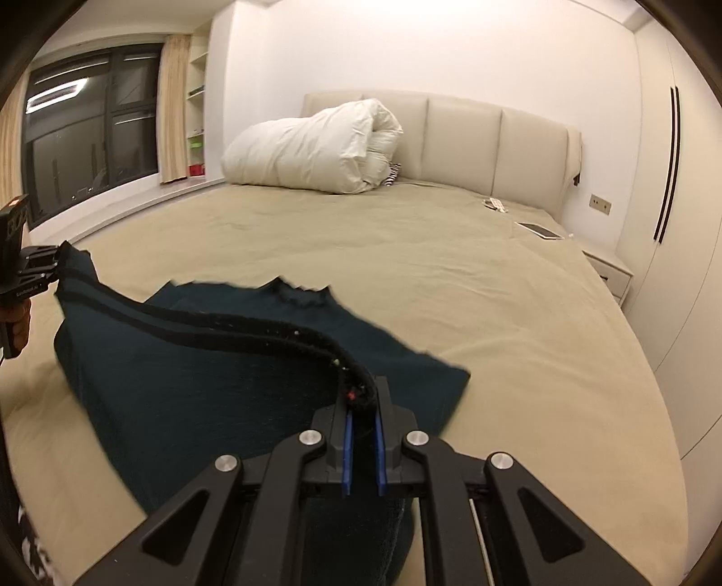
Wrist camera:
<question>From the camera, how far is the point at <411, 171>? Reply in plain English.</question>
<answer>It's roughly 1.64 m from the lens.</answer>
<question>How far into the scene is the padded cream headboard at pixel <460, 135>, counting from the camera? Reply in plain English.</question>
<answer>Estimated at 1.43 m.</answer>
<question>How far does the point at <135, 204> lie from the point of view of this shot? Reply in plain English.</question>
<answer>I'd estimate 1.55 m.</answer>
